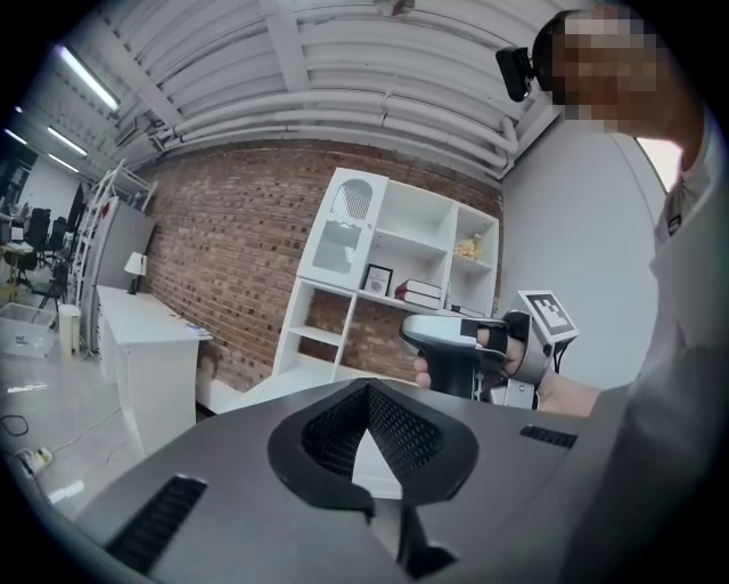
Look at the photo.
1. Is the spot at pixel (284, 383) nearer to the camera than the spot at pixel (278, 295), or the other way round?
The spot at pixel (284, 383), by the look of it.
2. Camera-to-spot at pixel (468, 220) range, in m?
0.928 m from the camera.
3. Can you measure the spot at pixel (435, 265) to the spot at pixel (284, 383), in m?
Around 0.990 m, point to point.
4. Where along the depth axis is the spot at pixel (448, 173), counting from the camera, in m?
Roughly 1.227 m.
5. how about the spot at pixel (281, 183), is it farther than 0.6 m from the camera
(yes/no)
yes
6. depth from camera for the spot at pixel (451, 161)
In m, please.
That's 1.229 m.
